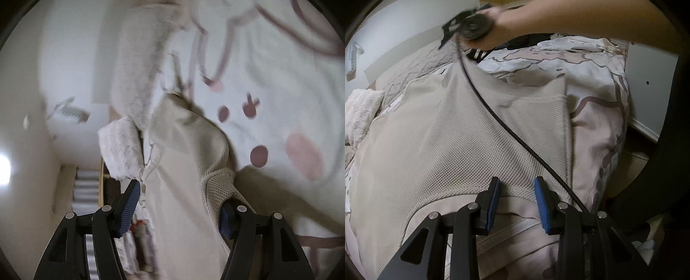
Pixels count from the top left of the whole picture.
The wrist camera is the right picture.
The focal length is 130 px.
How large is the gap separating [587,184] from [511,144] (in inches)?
3.45

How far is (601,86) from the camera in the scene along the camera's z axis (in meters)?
0.186

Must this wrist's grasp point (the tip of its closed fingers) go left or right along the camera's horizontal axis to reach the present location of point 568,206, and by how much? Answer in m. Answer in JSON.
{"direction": "right", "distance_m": 0.035}

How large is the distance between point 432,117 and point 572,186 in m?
0.254

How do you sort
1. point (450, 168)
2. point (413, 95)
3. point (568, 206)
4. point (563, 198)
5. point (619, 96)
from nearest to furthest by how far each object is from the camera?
point (568, 206) → point (563, 198) → point (450, 168) → point (619, 96) → point (413, 95)

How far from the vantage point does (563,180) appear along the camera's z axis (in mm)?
114

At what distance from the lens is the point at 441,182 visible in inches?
4.75

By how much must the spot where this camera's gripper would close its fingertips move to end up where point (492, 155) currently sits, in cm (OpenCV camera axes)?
(-2.3, -2.6, 0.5)

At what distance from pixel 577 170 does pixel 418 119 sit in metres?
0.312

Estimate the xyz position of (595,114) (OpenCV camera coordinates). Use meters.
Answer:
(0.107, -0.044, 0.153)

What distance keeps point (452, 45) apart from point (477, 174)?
0.976 metres

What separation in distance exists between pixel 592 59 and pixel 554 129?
1.086ft

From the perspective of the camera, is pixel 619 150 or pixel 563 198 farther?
pixel 619 150

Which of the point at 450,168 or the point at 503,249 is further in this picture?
the point at 450,168

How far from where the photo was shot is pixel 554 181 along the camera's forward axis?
11.5 centimetres

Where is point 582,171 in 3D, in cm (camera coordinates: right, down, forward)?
(6.5, 2.4, 11.7)

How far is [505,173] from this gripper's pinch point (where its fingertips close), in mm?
16

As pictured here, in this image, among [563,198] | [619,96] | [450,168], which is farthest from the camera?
[619,96]

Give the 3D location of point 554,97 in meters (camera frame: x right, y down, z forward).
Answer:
(0.055, -0.071, 0.173)

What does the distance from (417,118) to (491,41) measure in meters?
0.228

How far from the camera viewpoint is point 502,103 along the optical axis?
0.193 m

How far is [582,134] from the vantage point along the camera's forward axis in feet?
0.462

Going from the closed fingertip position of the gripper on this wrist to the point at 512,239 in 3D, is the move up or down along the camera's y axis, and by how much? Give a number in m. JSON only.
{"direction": "down", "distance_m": 0.040}

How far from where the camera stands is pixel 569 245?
0.047 meters

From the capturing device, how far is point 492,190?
0.312 feet

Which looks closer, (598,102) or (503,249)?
(503,249)

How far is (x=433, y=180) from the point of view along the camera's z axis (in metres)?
0.122
